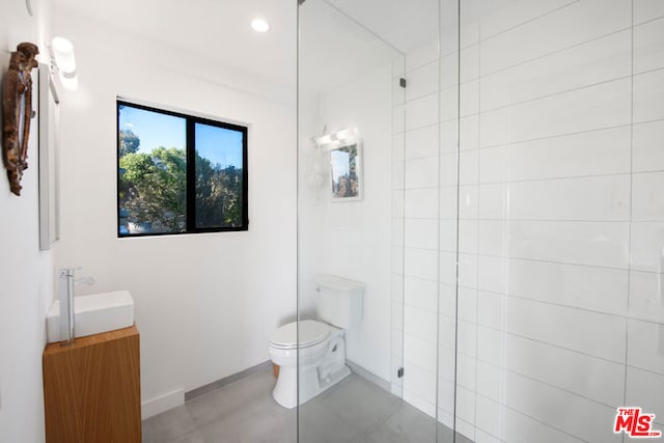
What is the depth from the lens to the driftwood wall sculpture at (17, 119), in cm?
73.9
